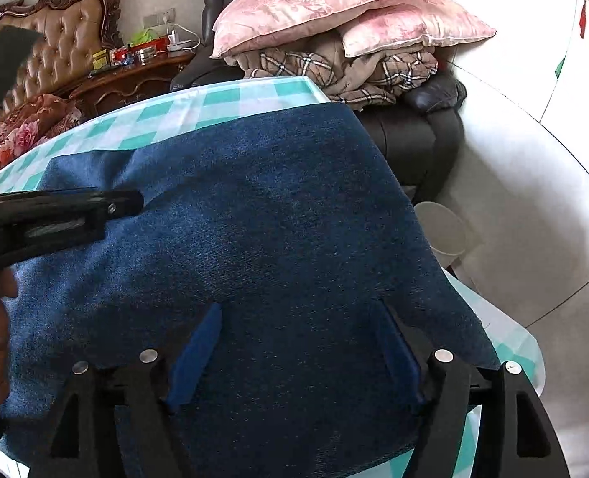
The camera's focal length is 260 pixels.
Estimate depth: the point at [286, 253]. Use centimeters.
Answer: 12.9 centimeters
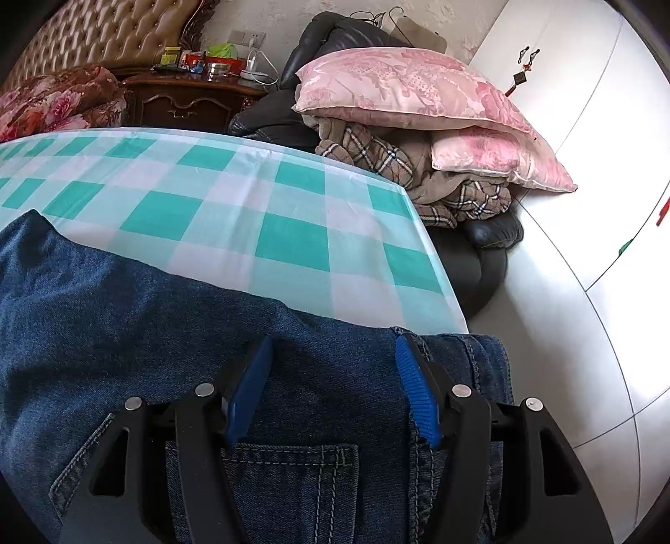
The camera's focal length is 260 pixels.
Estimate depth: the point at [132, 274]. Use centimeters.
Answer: 10.6 centimeters
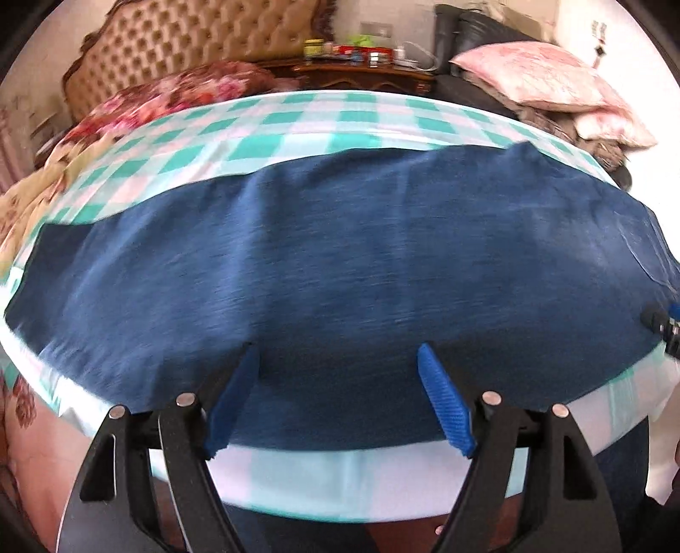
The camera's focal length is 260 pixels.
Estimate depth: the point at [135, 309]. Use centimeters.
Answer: 13.3 centimeters
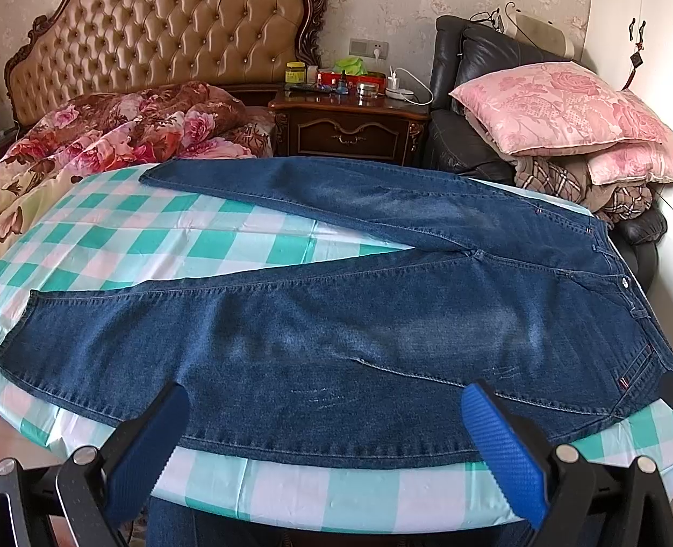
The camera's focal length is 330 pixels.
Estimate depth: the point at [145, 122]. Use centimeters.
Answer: 89.6 centimeters
